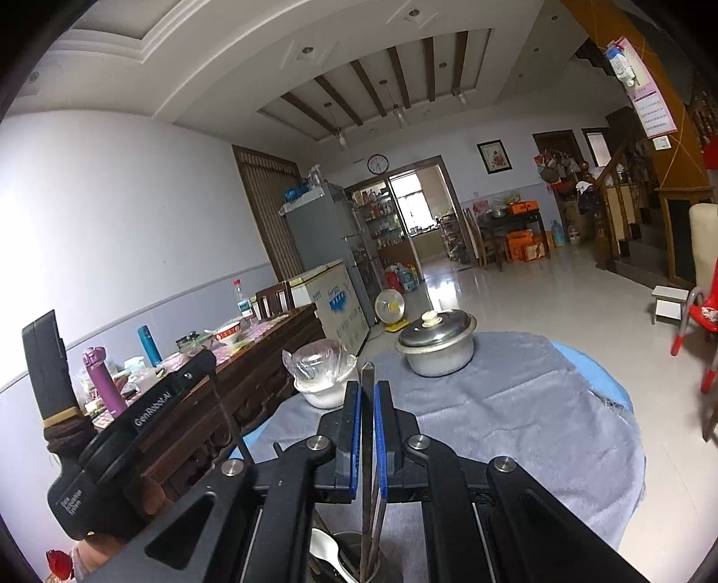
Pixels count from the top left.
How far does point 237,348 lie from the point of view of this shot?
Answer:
0.823m
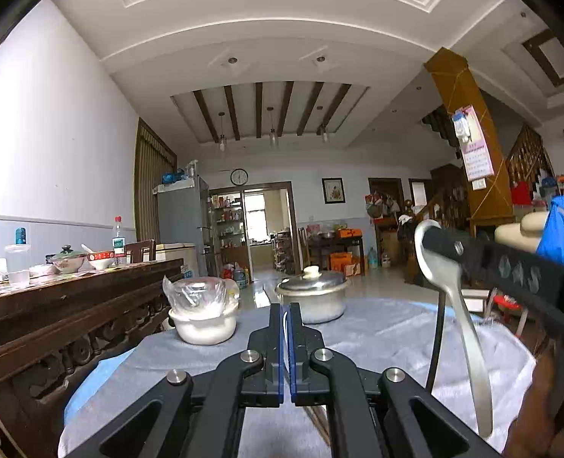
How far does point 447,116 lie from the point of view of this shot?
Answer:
3.267m
